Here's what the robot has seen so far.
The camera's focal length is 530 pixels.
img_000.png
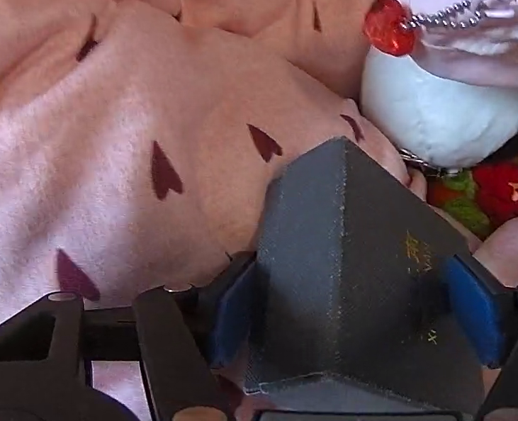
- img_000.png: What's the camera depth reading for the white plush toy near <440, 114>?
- About 7.6 inches.
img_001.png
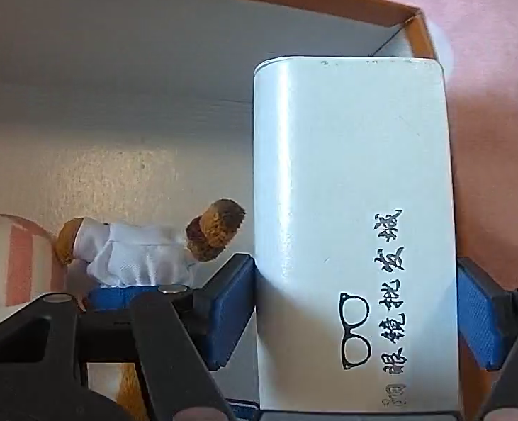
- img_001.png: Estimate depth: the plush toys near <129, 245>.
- Estimated at 8.2 inches.
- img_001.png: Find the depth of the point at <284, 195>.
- Looks like 5.2 inches.
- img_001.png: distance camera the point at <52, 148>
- Around 10.4 inches.
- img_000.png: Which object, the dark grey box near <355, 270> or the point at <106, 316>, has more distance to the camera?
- The dark grey box near <355, 270> is farther.
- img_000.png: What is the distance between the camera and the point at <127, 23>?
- It's roughly 5.7 inches from the lens.
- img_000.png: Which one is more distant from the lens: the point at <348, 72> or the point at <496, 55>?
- The point at <348, 72> is farther.
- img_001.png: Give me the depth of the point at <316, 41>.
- Close to 9.5 inches.
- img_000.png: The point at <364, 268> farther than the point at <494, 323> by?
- That's about 1.2 inches.
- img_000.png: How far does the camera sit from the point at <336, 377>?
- About 4.3 inches.
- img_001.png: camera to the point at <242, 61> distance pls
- Maybe 10.2 inches.
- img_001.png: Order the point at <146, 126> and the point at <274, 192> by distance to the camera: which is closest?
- The point at <274, 192> sits closer.
